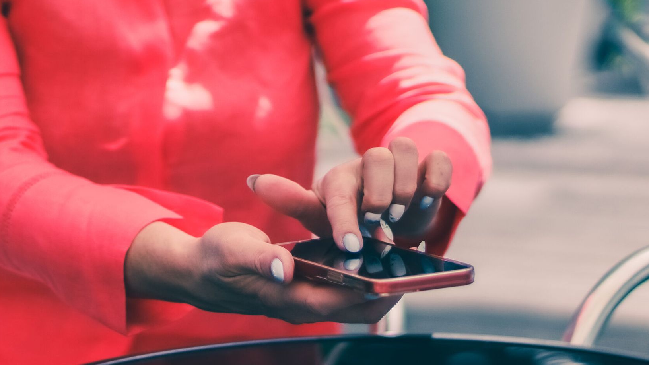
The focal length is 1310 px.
Operator: I'd like the real length of the smartphone, please. Give it in m. No need to be exact. Tell me briefly.
Robot: It's 0.13 meters long.
Operator: In this picture, how far from the camera is the phone case? Give it in m. No need to be exact. Tell me briefly.
Robot: The phone case sits about 0.83 meters away.
